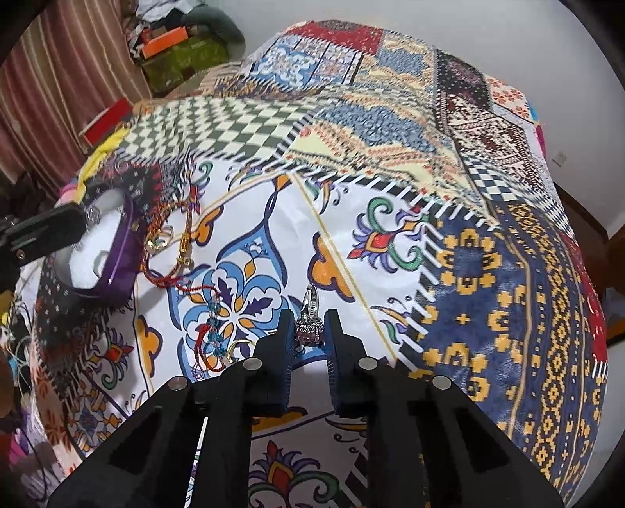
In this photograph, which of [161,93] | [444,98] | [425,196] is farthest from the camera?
[161,93]

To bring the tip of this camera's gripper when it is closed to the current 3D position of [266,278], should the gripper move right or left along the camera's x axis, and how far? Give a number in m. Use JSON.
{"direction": "left", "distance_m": 0.023}

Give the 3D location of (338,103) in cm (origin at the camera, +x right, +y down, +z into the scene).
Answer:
(4.1, -18.5, 24.4)

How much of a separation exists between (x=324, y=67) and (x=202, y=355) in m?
0.544

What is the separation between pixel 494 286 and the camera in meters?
0.099

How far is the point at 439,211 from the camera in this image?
136mm

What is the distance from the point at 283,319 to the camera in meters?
0.110

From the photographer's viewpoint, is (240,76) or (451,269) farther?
(240,76)

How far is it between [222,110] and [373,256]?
8.79 inches

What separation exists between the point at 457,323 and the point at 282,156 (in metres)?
0.154

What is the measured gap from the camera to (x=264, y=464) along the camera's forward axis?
0.276 feet

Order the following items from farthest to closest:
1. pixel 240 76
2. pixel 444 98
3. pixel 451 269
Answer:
pixel 240 76 > pixel 444 98 > pixel 451 269

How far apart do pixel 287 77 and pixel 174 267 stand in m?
0.432

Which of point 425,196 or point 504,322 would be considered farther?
point 425,196

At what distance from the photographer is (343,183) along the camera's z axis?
0.476ft

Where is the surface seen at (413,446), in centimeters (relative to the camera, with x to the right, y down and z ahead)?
(2.8, 4.7, 4.3)

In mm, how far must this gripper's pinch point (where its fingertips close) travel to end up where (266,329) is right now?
23

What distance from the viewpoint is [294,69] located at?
1.264 ft

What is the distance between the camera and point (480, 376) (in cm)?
7.9

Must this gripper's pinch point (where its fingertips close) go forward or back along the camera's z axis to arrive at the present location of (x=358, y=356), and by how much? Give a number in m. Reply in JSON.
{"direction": "back", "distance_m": 0.045}

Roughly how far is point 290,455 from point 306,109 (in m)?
0.260

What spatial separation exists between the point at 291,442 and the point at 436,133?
1.220ft

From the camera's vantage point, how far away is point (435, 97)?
0.344 meters

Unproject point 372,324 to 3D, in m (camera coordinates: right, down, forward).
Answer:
(0.036, 0.034, 0.120)

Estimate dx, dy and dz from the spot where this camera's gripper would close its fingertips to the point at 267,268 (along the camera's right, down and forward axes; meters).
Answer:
(-0.023, -0.031, 0.012)

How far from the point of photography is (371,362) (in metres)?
0.078
